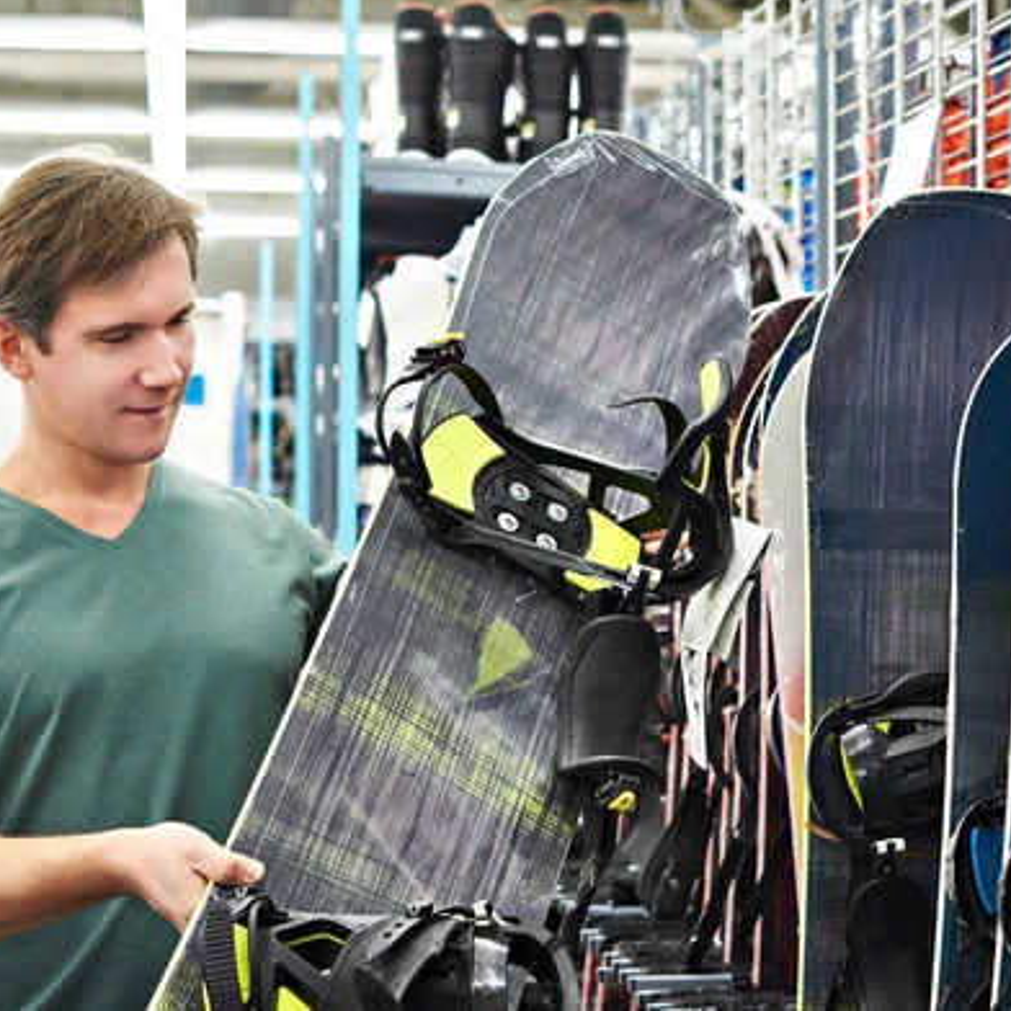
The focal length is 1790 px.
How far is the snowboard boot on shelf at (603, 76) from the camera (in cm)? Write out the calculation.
Edge pixels: (605, 7), (599, 129)
Actual size ≈ 26.7 cm
Size in pixels = √((605 − 599)² + (129 − 7)²) = 122 px
Depth = focal length × actual size ÷ size in pixels = 1790 × 26.7 ÷ 122 = 391.7 cm
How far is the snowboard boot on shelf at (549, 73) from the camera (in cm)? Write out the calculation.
Edge pixels: (545, 7), (545, 150)
Actual size ≈ 30.6 cm
Size in pixels = 150 − 7 = 143 px
Depth = focal length × actual size ÷ size in pixels = 1790 × 30.6 ÷ 143 = 383.0 cm
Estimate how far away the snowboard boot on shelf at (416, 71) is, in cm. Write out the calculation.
Edge pixels: (420, 5), (420, 153)
Actual size ≈ 31.7 cm
Size in pixels = 153 − 5 = 148 px
Depth = focal length × actual size ÷ size in pixels = 1790 × 31.7 ÷ 148 = 383.4 cm
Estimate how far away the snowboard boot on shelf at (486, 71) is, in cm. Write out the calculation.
Edge pixels: (486, 3), (469, 150)
Actual size ≈ 30.7 cm
Size in pixels = √((486 − 469)² + (150 − 3)²) = 148 px
Depth = focal length × actual size ÷ size in pixels = 1790 × 30.7 ÷ 148 = 371.3 cm
